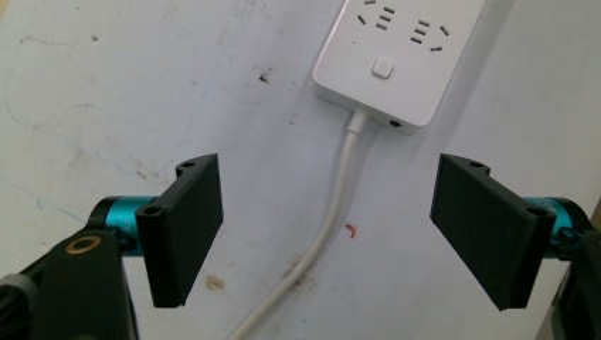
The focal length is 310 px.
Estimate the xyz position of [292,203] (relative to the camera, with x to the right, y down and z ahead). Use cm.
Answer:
(-0.6, 2.5, 23.6)

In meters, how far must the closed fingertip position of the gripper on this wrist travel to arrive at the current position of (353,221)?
0.124

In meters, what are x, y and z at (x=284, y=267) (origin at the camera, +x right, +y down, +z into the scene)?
(-0.013, 0.074, 0.233)

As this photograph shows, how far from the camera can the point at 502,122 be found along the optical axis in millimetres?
225

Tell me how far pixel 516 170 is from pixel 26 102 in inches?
15.85

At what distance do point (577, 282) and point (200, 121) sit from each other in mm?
239

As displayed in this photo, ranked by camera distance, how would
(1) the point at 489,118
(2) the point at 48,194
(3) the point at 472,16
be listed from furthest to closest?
(2) the point at 48,194 > (1) the point at 489,118 > (3) the point at 472,16

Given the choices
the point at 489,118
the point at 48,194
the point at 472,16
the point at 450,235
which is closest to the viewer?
the point at 450,235

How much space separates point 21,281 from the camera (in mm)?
61

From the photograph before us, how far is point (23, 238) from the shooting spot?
256 millimetres

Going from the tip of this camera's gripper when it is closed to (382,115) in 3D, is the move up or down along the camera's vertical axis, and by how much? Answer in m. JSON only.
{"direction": "up", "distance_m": 0.045}

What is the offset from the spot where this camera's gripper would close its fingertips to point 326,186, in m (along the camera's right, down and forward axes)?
(0.010, 0.005, 0.121)

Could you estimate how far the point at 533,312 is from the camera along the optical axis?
214 millimetres

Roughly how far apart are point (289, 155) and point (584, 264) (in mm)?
191

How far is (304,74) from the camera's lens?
0.242 meters

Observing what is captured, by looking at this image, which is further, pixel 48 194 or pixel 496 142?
pixel 48 194

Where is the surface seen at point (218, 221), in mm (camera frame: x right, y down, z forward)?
(-31, 20, 117)

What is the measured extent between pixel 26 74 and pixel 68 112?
55 mm

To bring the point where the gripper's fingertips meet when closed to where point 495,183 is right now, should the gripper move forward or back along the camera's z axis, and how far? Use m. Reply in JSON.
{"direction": "back", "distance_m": 0.028}

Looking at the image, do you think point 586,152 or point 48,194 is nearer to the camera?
point 586,152

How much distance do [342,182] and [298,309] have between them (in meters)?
0.101

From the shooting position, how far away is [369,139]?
23.3cm

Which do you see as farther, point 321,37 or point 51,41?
point 51,41

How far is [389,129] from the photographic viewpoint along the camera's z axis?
0.762 ft

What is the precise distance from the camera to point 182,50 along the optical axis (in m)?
0.254

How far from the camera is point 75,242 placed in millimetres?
67

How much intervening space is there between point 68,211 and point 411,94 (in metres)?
0.285
